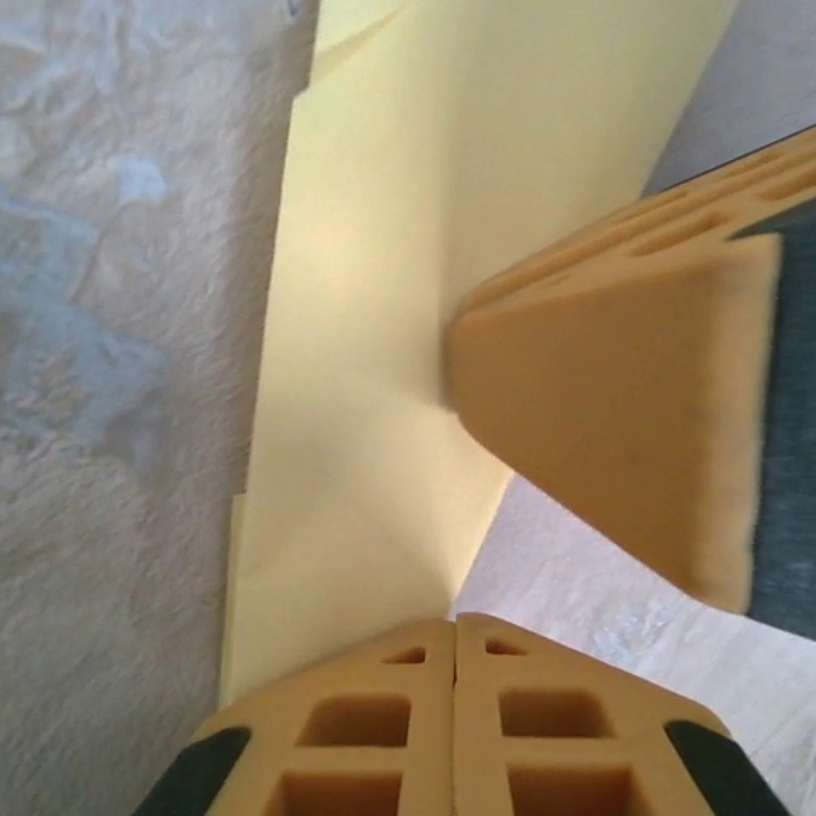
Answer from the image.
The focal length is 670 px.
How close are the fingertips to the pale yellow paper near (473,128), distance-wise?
Roughly 6.9cm.
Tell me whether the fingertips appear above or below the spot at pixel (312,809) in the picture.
Above.
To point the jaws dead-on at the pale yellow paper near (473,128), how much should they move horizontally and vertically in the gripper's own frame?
Right 0.2cm; up 6.7cm.
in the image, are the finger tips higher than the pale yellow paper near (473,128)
No.
